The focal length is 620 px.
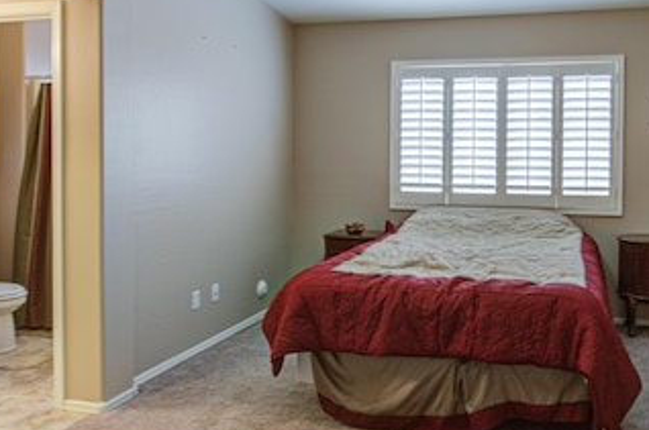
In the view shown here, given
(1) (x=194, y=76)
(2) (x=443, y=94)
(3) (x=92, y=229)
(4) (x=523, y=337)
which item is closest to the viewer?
(4) (x=523, y=337)

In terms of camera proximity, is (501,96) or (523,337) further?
(501,96)

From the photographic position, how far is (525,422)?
3.09 meters

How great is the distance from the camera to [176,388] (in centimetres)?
386

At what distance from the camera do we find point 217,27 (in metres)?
4.40

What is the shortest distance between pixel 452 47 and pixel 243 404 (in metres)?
3.17

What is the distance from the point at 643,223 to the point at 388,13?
267cm

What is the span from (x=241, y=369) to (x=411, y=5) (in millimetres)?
2935

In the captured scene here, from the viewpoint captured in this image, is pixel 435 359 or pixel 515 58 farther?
pixel 515 58

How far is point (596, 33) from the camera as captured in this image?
178 inches

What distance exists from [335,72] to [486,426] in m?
3.44

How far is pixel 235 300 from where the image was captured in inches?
193

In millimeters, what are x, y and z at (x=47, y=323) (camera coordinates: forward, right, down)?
(5241, -2016, 775)

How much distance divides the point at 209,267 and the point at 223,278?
0.21m

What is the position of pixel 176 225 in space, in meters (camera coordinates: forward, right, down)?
(4.16, -0.89, 0.04)

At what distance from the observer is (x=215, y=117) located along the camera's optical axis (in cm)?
448

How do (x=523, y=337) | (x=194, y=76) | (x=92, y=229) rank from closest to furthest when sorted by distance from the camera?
(x=523, y=337) → (x=92, y=229) → (x=194, y=76)

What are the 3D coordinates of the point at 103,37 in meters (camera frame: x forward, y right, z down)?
(3.34, -1.11, -0.92)

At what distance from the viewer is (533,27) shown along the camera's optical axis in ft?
15.5

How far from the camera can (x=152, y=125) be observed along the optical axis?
12.6 feet

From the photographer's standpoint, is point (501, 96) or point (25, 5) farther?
point (501, 96)

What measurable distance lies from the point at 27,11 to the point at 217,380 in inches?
90.1

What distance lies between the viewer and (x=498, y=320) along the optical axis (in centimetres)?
284
